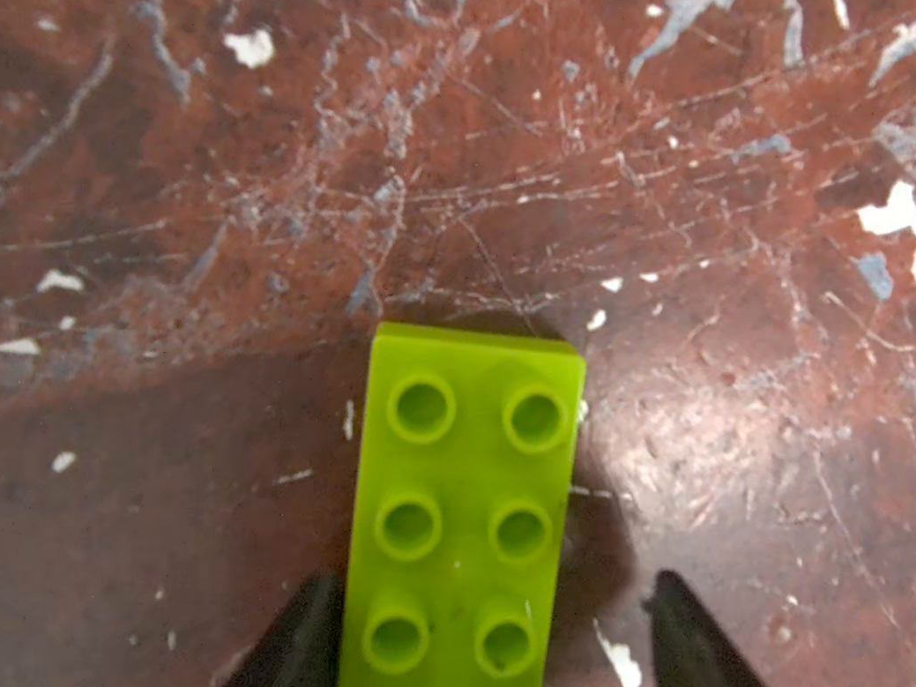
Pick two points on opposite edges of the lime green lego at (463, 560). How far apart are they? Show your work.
Real size ≈ 3.2 cm
Endpoints: (351, 548), (557, 571)
Size in the image = √((557 − 351)² + (571 − 548)²) = 207 px
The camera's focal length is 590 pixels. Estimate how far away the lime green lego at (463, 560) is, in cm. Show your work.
Depth = focal length × real size ÷ size in the image = 590 × 3.2 ÷ 207 = 9.1 cm
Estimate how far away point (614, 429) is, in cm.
10.1
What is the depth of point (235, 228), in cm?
8.9
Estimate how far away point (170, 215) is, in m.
0.088
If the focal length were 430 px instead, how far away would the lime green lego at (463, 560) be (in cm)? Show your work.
Depth = focal length × real size ÷ size in the image = 430 × 3.2 ÷ 207 = 6.6 cm
